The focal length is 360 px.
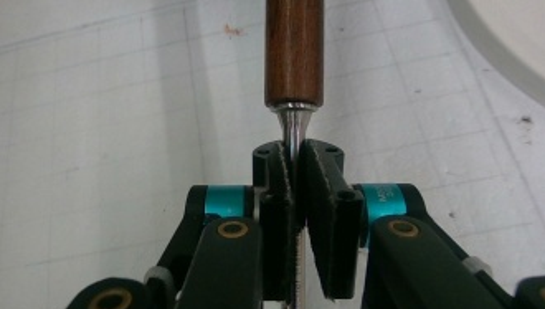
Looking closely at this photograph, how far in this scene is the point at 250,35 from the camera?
0.586 feet

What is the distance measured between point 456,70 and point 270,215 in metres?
0.127

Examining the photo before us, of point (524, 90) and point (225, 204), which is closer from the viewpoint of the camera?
point (225, 204)

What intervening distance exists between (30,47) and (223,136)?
126 millimetres

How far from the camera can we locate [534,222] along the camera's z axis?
137mm

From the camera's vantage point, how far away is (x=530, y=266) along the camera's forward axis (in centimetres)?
13.2

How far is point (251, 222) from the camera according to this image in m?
0.071

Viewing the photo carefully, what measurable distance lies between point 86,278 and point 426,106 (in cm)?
16.1

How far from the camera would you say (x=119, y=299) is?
5.3 cm

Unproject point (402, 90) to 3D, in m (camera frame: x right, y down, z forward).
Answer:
(0.057, -0.028, 0.161)

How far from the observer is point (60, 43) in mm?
189

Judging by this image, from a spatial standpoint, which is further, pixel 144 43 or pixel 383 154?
pixel 144 43

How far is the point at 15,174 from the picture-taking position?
164mm

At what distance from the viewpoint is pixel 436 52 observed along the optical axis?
166mm

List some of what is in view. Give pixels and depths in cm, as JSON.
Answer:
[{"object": "handle", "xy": [293, 30], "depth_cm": 9.5}]

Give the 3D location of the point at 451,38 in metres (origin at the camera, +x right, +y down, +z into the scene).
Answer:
(0.082, -0.053, 0.168)

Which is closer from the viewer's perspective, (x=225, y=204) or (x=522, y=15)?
(x=225, y=204)

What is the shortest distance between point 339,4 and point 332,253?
0.464ft
